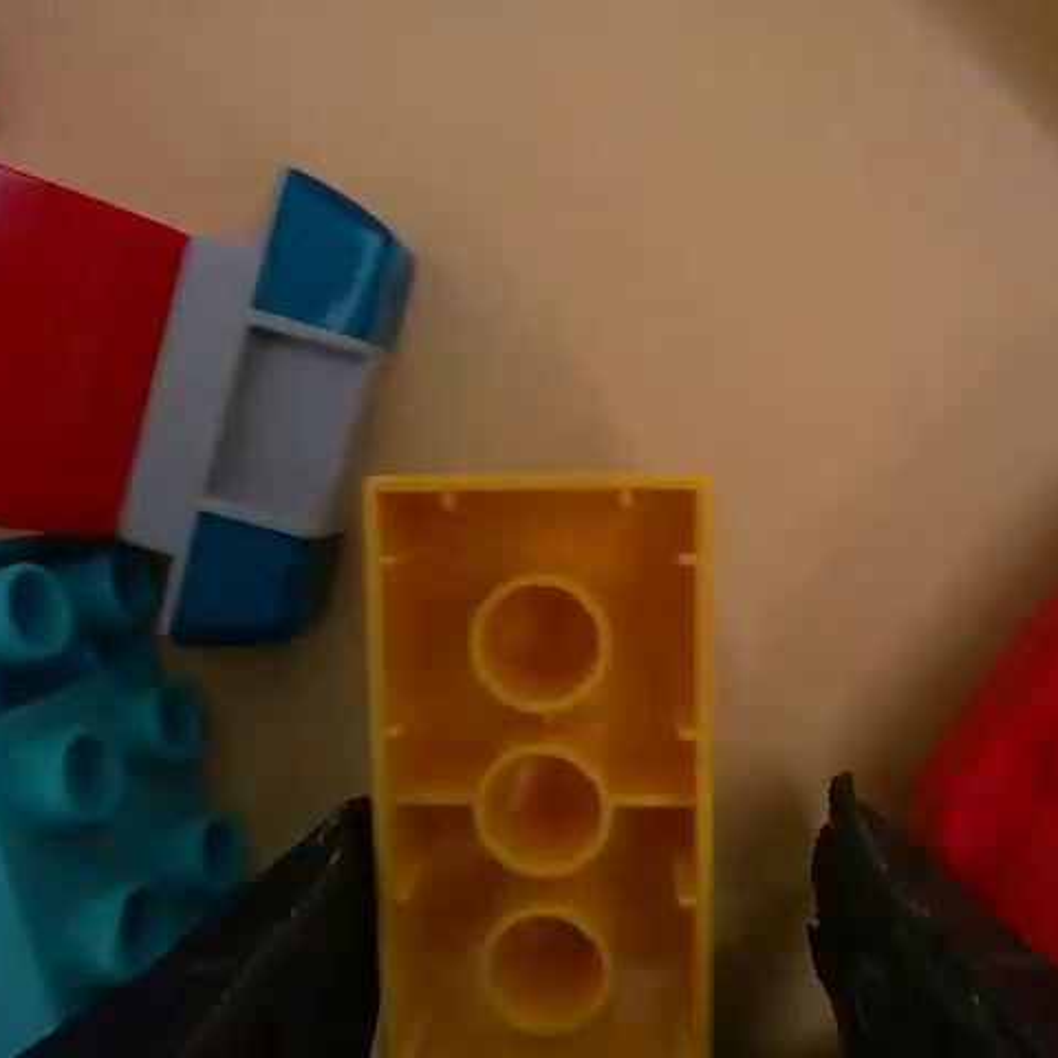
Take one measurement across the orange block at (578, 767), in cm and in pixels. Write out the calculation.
Real size ≈ 3.1 cm
Edges: (373, 767), (708, 767)
Apparent size = 708 − 373 = 335 px
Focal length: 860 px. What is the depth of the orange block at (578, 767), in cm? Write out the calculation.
Distance = focal length × real size ÷ apparent size = 860 × 3.1 ÷ 335 = 8.0 cm
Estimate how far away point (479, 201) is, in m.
0.10
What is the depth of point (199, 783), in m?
0.10
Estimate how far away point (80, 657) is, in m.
0.09
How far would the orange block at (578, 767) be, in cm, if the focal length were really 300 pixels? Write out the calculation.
Distance = focal length × real size ÷ apparent size = 300 × 3.1 ÷ 335 = 2.8 cm
